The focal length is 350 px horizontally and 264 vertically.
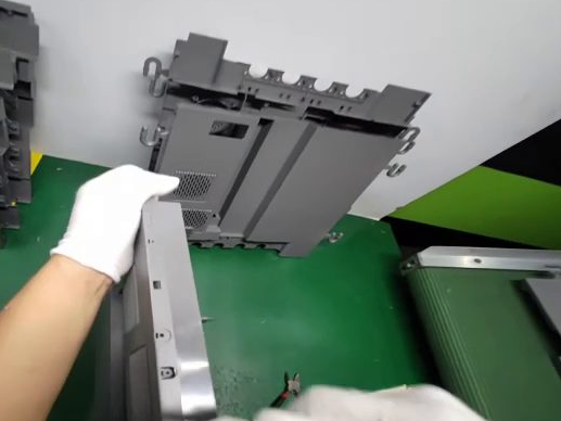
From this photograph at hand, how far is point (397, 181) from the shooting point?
0.97 m

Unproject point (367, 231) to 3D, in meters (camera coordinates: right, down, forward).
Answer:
(0.213, 0.077, 0.996)

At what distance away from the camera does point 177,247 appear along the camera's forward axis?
0.24 meters

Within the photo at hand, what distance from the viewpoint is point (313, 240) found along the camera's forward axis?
0.78 metres

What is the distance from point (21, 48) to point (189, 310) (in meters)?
0.54

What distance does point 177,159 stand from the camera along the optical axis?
48.9 cm

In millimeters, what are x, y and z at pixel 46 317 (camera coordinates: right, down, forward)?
(-159, 97, 199)

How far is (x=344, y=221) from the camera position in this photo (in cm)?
100.4

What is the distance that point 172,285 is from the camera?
22.3 centimetres

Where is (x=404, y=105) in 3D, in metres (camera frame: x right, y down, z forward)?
(0.178, -0.211, 0.630)

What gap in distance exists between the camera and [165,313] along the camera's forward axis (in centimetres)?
20.7

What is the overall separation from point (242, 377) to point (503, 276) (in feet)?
1.94

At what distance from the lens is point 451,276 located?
0.81 m

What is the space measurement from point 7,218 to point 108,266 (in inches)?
17.31

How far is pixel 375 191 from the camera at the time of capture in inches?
39.19
